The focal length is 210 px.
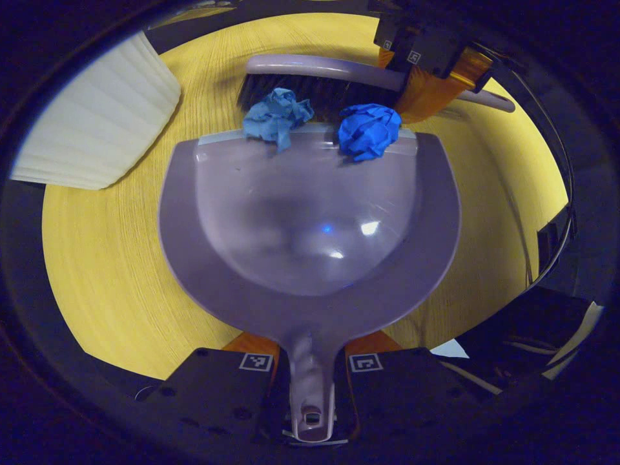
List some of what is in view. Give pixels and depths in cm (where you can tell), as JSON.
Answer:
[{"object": "dustpan", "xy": [312, 226], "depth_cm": 14.7}, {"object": "yellow table", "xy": [105, 270]}]

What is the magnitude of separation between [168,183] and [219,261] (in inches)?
3.07

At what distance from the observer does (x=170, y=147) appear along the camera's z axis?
0.149 meters

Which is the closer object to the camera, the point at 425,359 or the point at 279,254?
the point at 425,359

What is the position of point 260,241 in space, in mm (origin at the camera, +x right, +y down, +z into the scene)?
(-35, 7, 145)

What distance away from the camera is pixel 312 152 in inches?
5.76

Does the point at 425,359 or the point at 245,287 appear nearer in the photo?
the point at 425,359

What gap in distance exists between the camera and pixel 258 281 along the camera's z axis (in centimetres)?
14.0

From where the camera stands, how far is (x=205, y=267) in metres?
0.125

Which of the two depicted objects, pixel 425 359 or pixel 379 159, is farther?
pixel 379 159

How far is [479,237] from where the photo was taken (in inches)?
5.86

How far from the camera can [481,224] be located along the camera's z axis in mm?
149

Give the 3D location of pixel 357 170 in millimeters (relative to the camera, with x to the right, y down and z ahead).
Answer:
(36, -54, 149)

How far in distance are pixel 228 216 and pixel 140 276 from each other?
4.57 inches

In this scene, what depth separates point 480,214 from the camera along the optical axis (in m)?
0.150

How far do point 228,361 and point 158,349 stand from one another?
0.160 metres

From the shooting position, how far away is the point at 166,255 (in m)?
0.108

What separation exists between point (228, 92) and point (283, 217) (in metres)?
0.166
